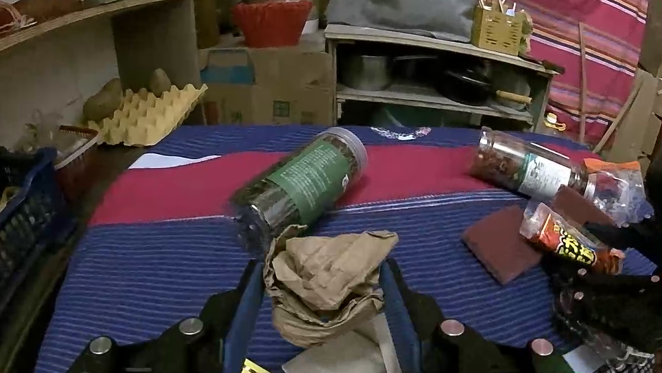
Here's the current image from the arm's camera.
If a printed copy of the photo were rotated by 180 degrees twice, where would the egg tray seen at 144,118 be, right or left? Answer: left
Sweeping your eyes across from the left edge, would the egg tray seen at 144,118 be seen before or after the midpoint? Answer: before
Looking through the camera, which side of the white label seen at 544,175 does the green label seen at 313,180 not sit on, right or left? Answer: right
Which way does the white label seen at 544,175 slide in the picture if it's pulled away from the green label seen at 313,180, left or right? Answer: right
